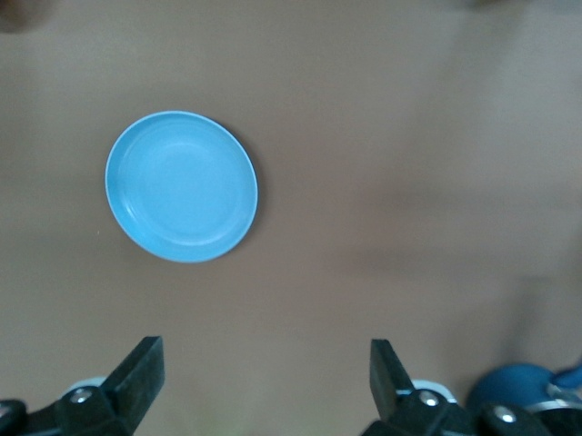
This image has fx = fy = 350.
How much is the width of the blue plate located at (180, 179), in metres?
0.198 metres.
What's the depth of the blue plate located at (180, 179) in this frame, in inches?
18.6 inches.
